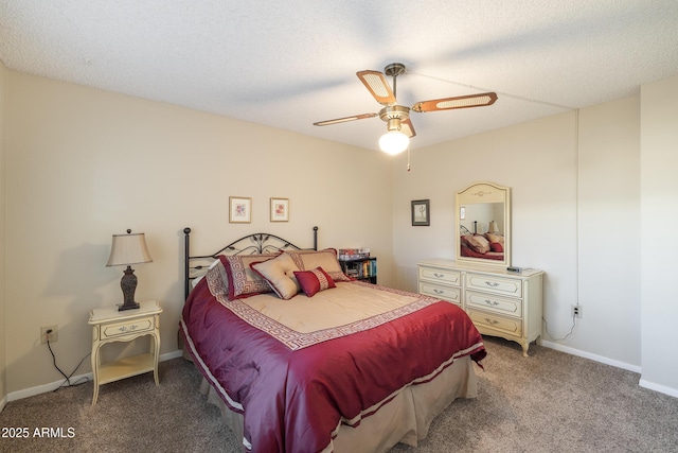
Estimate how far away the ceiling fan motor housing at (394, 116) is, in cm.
207.8
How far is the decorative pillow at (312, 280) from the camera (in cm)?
272.3
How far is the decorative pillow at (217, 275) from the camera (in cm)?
269.7
